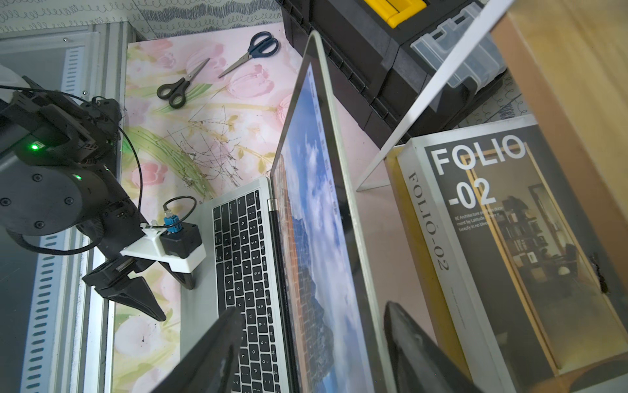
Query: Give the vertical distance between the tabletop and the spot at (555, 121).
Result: approx. 0.332 m
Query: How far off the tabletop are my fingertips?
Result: approx. 0.308 m
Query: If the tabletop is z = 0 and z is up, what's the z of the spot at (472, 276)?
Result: approx. 0.206 m
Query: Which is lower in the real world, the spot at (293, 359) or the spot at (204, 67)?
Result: the spot at (204, 67)
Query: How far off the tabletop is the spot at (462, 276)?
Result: approx. 0.205 m
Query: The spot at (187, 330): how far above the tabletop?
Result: approx. 0.022 m
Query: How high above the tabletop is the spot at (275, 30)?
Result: approx. 0.000 m
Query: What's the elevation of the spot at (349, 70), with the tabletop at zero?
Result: approx. 0.113 m
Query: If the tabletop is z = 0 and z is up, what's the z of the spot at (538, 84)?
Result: approx. 0.333 m
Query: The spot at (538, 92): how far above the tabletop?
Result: approx. 0.332 m
